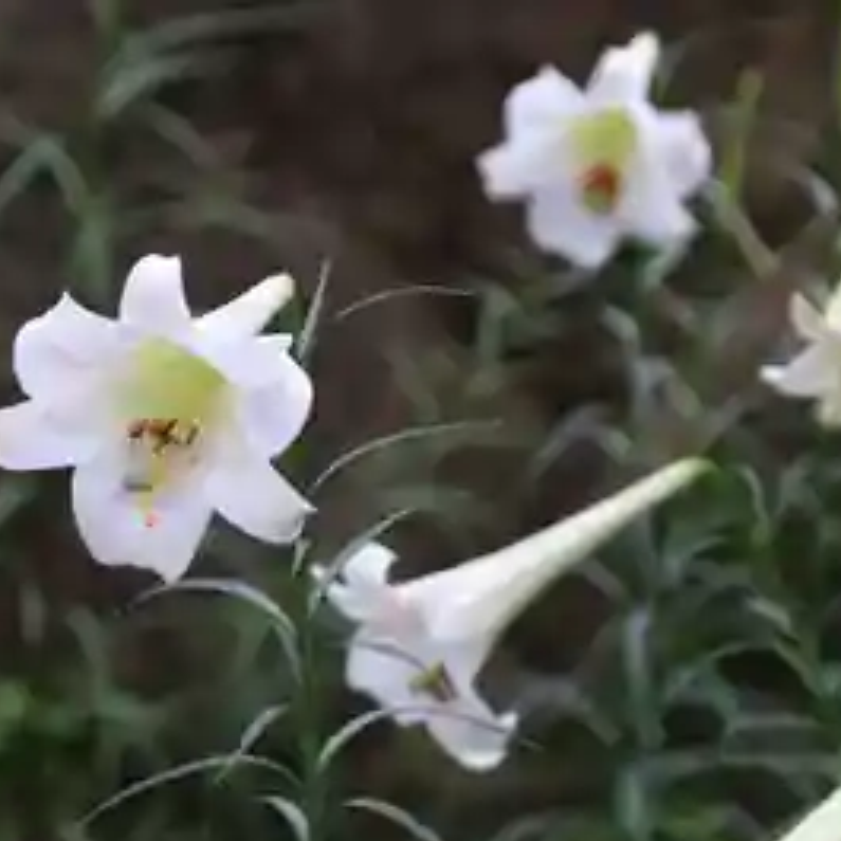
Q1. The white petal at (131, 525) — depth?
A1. 110.7 cm or so.

